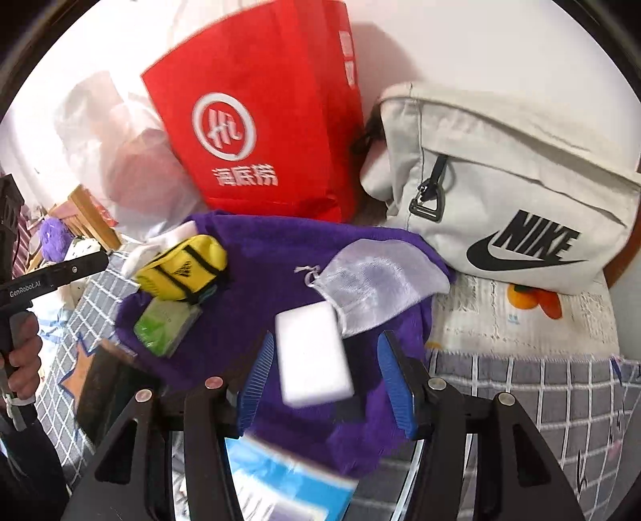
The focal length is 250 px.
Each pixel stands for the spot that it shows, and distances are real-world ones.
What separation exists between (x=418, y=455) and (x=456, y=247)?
0.188 m

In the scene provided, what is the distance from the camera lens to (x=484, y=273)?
0.708ft

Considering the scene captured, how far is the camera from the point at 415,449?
5.86 inches

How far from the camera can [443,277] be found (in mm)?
179

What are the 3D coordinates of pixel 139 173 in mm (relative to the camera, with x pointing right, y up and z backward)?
(-274, 146, -263)

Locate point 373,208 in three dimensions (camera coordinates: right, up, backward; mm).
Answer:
(63, 84, -314)

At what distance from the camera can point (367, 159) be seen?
24.9cm

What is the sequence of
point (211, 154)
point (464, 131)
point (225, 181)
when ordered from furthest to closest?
point (225, 181) → point (211, 154) → point (464, 131)

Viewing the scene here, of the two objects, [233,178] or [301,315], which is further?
[233,178]

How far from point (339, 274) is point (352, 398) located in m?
0.107

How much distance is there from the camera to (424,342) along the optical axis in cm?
18.5

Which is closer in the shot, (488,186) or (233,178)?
(488,186)

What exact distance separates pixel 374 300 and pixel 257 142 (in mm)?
189

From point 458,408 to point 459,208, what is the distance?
17.8 cm

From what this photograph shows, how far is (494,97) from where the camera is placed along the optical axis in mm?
134

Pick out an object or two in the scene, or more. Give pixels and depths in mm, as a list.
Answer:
- blue-white pack [281, 481]: 105 mm
- white sponge block [313, 357]: 178 mm
- white Nike bag [501, 200]: 162 mm
- green tissue pack [166, 327]: 221 mm
- sheer drawstring bag [377, 281]: 196 mm
- purple cloth [261, 265]: 287 mm

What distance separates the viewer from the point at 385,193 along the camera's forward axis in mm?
246

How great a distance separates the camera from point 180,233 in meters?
0.282
